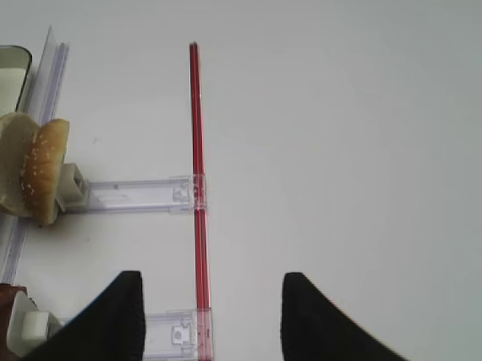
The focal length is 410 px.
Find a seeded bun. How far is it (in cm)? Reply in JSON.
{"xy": [43, 162], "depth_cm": 32.1}
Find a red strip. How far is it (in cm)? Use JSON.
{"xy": [200, 243], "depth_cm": 37.5}
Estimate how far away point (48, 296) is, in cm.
34.7
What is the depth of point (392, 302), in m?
0.35
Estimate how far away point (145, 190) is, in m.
0.41
